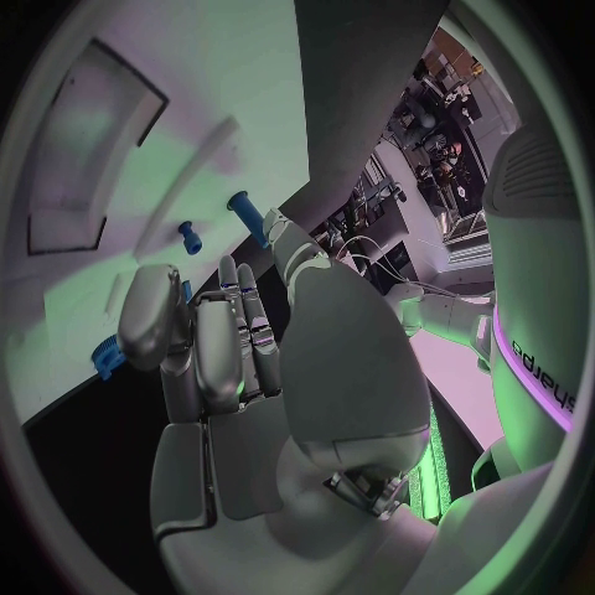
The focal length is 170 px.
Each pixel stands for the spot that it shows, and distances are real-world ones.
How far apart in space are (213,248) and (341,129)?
18.7 cm

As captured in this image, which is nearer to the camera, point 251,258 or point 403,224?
point 251,258

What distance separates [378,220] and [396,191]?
10.39 inches

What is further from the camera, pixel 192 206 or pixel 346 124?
pixel 346 124

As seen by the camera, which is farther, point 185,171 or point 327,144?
point 327,144

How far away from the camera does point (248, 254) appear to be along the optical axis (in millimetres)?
325

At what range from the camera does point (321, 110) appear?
107mm

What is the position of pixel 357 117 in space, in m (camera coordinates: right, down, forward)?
(0.075, -0.168, 0.142)

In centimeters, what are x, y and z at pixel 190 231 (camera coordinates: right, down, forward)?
(-7.7, -4.0, 10.7)

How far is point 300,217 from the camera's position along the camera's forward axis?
36.0cm

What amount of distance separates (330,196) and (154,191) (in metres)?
0.383

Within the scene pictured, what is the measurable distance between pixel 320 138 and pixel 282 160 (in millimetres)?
50

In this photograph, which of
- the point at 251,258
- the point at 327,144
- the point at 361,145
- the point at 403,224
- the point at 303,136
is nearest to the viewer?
the point at 303,136

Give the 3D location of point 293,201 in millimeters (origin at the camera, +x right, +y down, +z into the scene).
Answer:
(0, -121, 248)

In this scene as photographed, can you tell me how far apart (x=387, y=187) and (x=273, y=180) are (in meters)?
1.512

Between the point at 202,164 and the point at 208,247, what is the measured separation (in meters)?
0.102

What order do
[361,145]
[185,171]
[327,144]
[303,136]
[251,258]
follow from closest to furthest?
[185,171] < [303,136] < [327,144] < [361,145] < [251,258]

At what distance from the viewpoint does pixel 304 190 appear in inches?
9.49

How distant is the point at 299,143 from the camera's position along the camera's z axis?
5.10 inches

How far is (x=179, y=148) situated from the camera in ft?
0.199

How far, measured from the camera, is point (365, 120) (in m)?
0.156

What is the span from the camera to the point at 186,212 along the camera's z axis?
0.323 ft

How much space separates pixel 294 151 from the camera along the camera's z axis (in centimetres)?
13.7
